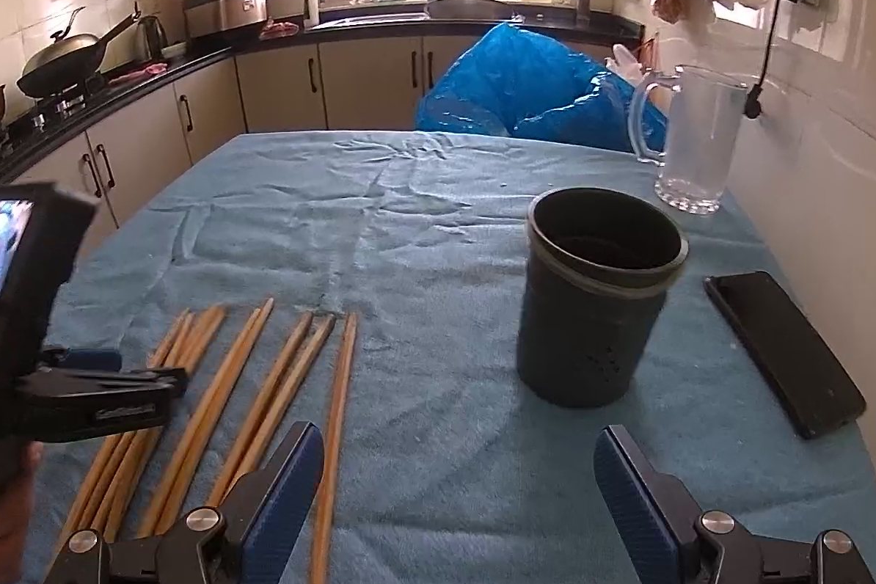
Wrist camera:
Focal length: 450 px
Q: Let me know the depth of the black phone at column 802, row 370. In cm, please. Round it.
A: 25 cm
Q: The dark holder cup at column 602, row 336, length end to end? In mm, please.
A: 121 mm
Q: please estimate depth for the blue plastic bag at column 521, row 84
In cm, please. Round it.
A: 75 cm
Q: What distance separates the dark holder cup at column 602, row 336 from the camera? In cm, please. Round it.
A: 21 cm
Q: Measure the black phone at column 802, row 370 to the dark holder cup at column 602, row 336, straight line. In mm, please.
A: 183 mm
